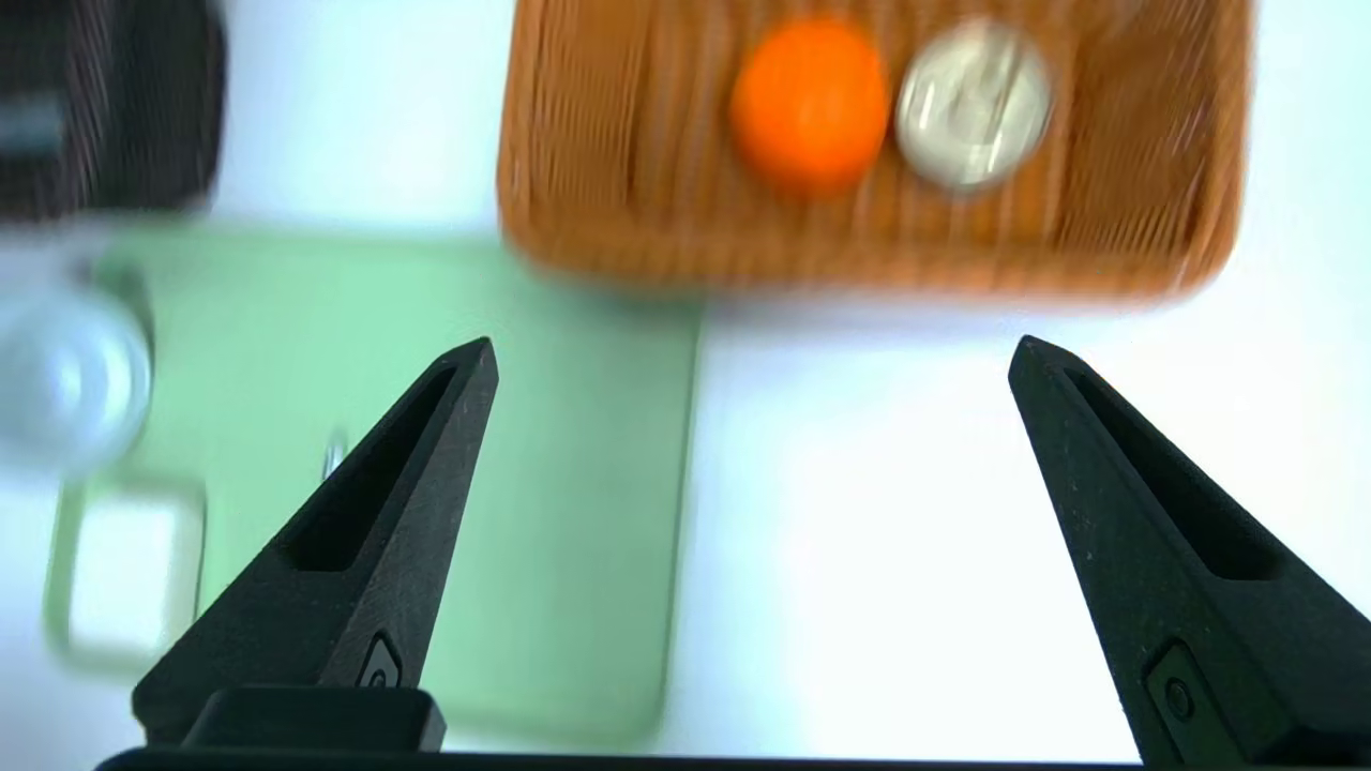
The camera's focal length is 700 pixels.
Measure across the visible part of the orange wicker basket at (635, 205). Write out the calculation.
True span ≈ 29.3 cm
Opposite edges: (501, 149), (1243, 149)
Span in the image = 1243 − 501 = 742 px
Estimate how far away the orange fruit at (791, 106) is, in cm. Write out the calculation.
True span ≈ 7.0 cm
Opposite edges: (731, 106), (889, 106)
Span in the image = 889 − 731 = 158 px
Distance from the camera = focal length × true span / span in the image = 700 × 7.0 / 158 = 31.0 cm
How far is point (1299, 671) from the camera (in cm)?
6.8
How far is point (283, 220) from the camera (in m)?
0.423
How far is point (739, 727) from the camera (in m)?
0.354
